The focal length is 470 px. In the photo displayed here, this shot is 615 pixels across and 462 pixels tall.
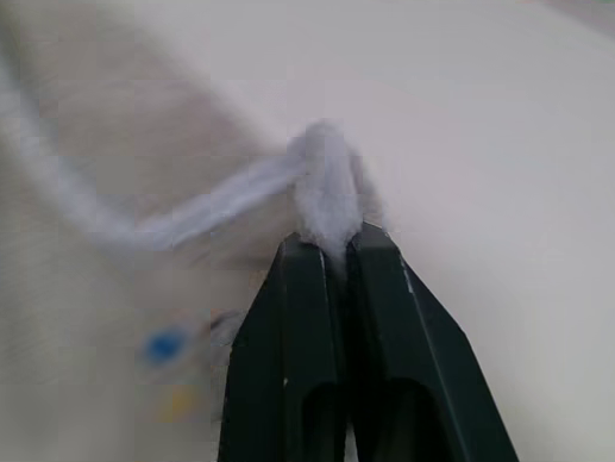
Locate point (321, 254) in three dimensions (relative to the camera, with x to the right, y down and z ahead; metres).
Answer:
(0.002, 0.004, 0.078)

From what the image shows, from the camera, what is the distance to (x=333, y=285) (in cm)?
7.6

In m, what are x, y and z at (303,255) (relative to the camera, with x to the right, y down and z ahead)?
(-0.001, 0.004, 0.077)

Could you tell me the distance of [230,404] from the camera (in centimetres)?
6.1

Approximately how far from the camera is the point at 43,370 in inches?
5.21

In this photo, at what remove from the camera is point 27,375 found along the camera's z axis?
0.131 meters

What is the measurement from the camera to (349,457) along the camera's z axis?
8.3 centimetres

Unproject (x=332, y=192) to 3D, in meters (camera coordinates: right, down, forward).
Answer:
(0.005, -0.008, 0.091)

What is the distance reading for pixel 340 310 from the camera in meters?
0.075

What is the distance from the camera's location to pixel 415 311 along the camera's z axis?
0.222 ft

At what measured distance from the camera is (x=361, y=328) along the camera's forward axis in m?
0.069

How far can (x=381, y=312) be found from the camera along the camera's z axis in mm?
67
